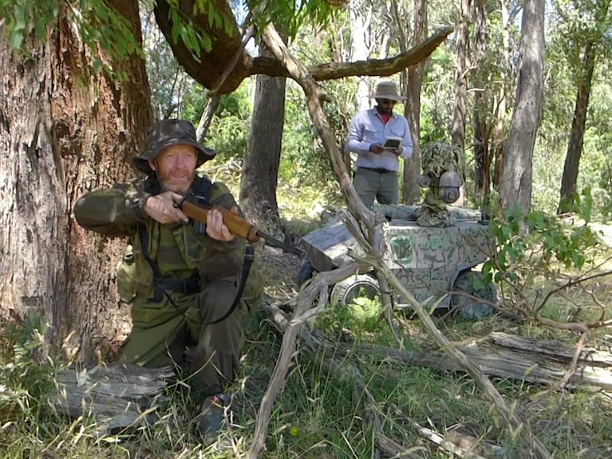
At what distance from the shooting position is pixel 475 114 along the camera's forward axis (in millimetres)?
17442

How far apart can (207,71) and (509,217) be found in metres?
2.16

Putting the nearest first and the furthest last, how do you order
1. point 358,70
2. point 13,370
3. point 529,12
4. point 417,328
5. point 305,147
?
1. point 13,370
2. point 358,70
3. point 417,328
4. point 529,12
5. point 305,147

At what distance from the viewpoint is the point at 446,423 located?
337 cm

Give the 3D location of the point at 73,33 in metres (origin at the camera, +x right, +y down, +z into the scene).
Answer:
(-1.18, -0.99, 3.32)

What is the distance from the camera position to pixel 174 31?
2.88 meters

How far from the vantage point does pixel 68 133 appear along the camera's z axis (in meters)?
3.43

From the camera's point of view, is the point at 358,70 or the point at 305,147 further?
the point at 305,147

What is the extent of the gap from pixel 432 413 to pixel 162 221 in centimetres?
168

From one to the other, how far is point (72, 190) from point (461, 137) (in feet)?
37.3

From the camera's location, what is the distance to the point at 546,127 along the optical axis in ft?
75.4

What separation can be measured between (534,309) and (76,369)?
2838 mm

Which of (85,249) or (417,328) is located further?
(417,328)

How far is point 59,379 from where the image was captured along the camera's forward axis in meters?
3.07

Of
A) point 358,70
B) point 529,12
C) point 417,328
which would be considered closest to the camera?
point 358,70

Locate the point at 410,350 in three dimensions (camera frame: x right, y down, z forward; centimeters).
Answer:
(63, 74, 403)

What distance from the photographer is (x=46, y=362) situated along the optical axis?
305cm

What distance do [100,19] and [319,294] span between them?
5.05 ft

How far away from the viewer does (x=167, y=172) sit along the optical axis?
329 cm

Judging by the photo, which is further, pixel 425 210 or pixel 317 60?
pixel 317 60

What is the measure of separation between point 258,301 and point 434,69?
65.9 ft

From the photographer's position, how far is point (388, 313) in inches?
144

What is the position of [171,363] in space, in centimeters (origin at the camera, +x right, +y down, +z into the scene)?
(-70, 70, 342)
